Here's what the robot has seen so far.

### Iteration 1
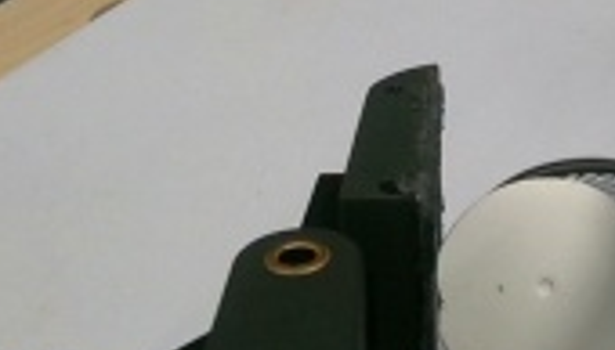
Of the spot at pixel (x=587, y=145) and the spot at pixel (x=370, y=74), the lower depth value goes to the spot at pixel (x=587, y=145).

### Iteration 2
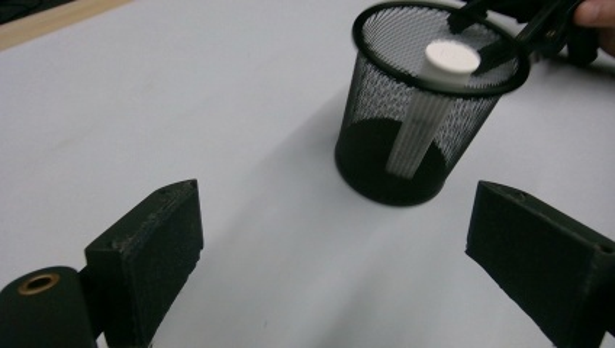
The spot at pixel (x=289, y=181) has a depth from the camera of 22.3 cm.
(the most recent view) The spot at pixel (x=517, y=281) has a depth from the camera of 7.8 cm.
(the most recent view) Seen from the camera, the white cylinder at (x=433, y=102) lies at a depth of 14.5 cm.
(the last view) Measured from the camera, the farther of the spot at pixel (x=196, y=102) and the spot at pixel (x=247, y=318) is the spot at pixel (x=196, y=102).
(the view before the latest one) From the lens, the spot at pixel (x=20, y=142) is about 42.5 cm away.
